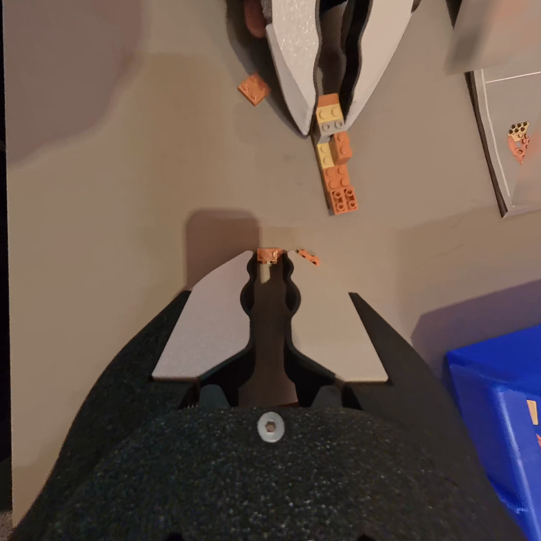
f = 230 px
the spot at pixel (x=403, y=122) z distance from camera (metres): 0.16
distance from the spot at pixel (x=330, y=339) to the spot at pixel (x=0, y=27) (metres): 0.28
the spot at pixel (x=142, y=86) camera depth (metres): 0.15
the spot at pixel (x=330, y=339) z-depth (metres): 0.07
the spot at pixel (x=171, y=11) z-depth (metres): 0.15
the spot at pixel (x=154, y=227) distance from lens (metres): 0.15
